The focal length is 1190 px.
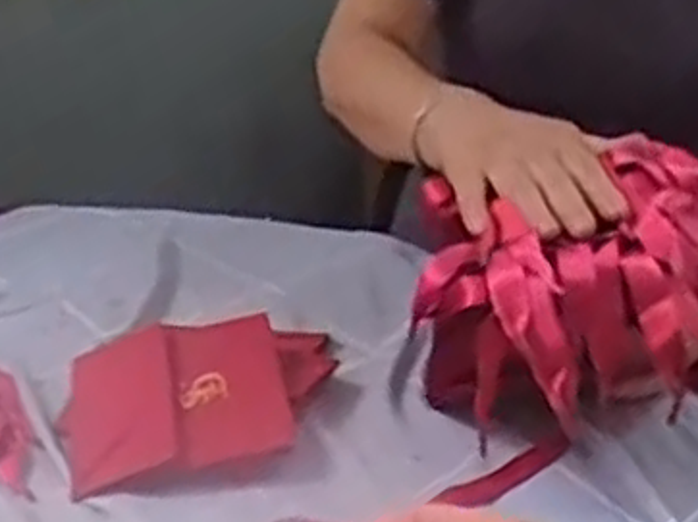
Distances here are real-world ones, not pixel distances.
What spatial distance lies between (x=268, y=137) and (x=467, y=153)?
563 millimetres

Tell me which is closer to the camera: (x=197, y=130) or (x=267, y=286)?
(x=267, y=286)

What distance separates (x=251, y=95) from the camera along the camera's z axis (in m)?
1.321

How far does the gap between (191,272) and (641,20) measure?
439 mm

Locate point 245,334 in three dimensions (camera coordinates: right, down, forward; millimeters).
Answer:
(-72, 51, 823)

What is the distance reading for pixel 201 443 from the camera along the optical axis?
72.3cm

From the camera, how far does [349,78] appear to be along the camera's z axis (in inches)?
38.90

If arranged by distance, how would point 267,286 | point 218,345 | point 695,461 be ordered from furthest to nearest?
point 267,286
point 218,345
point 695,461

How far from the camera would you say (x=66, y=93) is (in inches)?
56.19

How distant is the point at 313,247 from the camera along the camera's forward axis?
106.5cm

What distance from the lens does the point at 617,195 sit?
732 millimetres

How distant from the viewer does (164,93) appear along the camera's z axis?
1.387 m

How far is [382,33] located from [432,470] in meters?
0.400

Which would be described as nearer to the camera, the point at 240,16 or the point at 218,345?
the point at 218,345

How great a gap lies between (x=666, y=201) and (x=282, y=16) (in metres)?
0.651

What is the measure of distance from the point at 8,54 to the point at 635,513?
1027mm

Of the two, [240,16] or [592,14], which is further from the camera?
[240,16]

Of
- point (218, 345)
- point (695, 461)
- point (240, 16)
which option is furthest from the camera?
point (240, 16)

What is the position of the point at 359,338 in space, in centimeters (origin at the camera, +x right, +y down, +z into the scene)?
(0.8, 5.9, 91.0)

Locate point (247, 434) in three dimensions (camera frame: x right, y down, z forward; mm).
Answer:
(-62, 107, 725)

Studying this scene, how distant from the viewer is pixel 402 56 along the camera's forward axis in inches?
37.91

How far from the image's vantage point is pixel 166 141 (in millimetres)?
1389

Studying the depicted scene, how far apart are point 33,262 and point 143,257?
11.7 centimetres
